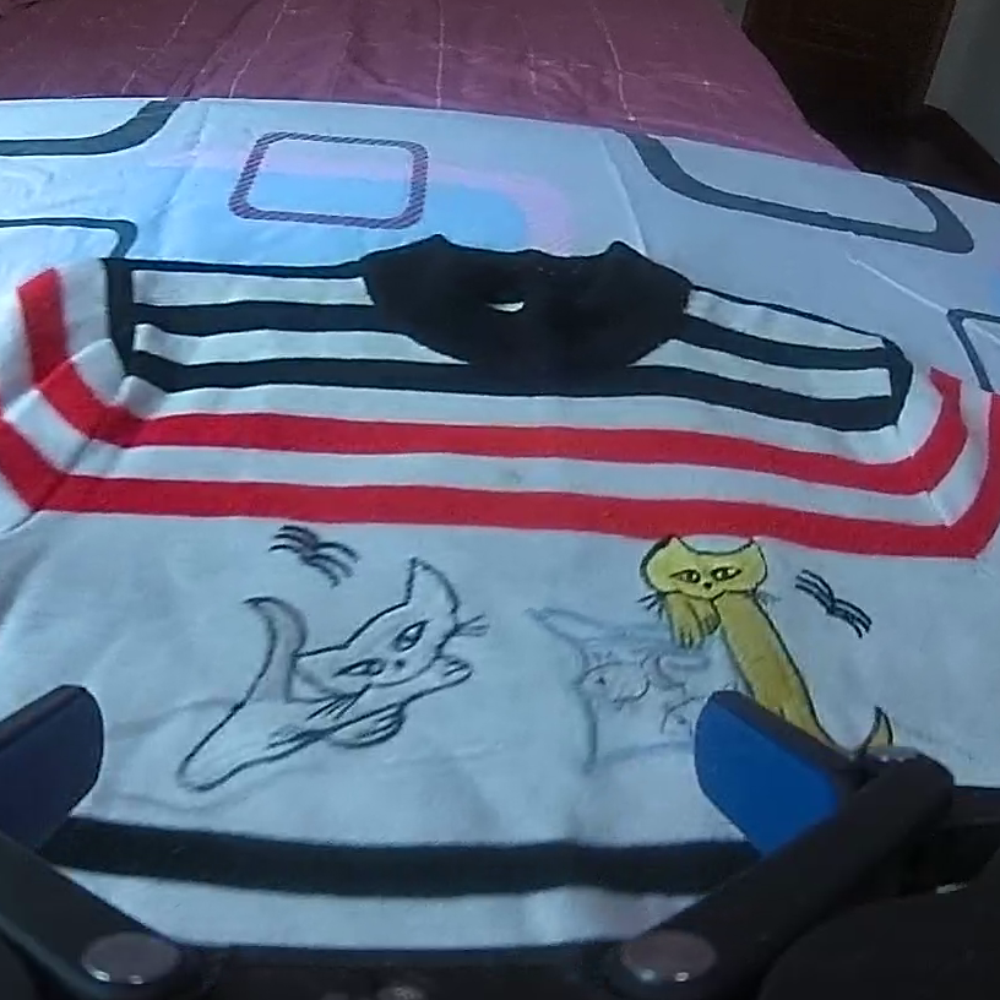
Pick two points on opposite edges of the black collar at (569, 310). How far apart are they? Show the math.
Actual span ≈ 15.2 cm
Endpoints: (375, 303), (682, 315)
Apparent span = √((682 - 375)² + (315 - 303)²) = 307 px
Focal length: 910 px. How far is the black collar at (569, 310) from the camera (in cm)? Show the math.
Distance from the camera = focal length × actual span / apparent span = 910 × 15.2 / 307 = 45.1 cm
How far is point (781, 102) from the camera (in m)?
1.353
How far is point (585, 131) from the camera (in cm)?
60.4
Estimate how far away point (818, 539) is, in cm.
34.0
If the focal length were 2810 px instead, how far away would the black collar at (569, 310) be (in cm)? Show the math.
Distance from the camera = focal length × actual span / apparent span = 2810 × 15.2 / 307 = 139.1 cm
